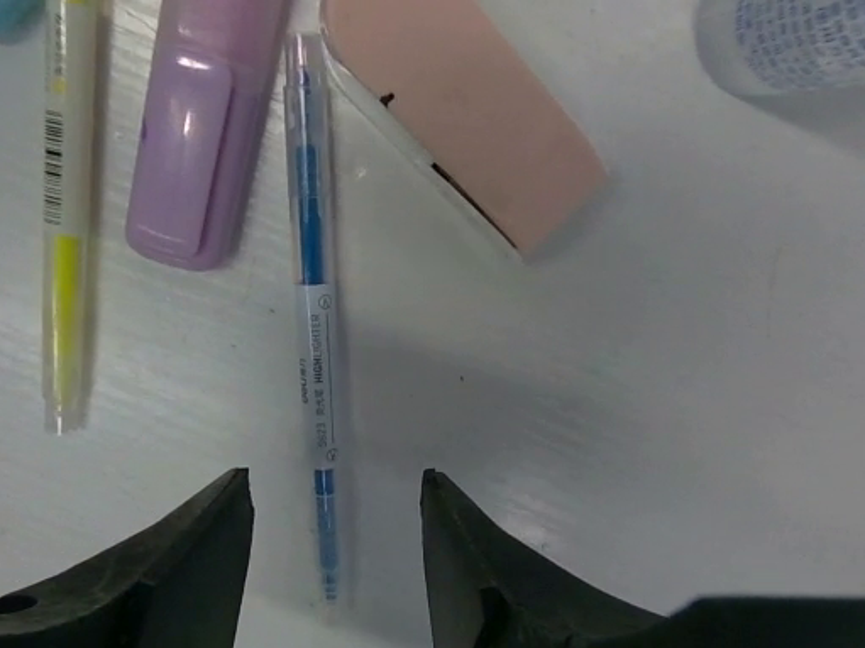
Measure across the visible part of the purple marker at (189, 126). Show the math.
True size ~ 2.5 cm
Edge pixels: (144, 118), (260, 139)
Size in the image = sqrt((260 - 144)**2 + (139 - 118)**2) = 118 px
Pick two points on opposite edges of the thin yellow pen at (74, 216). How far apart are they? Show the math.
True size ~ 1.0 cm
Edge pixels: (45, 216), (91, 217)
Size in the image = sqrt((91 - 45)**2 + (217 - 216)**2) = 46 px
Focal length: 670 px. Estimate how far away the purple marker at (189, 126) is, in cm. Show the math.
Depth = focal length * true size / size in the image = 670 * 2.5 / 118 = 14.2 cm
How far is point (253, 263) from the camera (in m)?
0.162
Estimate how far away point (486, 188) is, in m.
0.124
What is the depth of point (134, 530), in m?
0.190
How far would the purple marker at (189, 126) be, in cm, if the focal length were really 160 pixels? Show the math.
Depth = focal length * true size / size in the image = 160 * 2.5 / 118 = 3.4 cm
